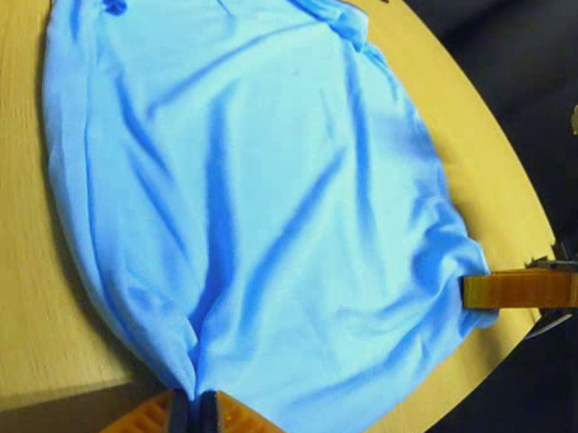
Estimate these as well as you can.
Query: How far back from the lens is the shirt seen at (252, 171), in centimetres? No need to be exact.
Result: 23 centimetres
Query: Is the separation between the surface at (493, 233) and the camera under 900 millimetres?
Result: Yes
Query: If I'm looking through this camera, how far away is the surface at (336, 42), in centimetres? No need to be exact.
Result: 39 centimetres
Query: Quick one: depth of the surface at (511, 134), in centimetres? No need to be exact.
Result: 80 centimetres
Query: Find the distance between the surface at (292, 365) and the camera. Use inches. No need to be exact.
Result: 7 inches
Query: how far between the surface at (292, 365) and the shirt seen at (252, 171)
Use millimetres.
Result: 118 millimetres
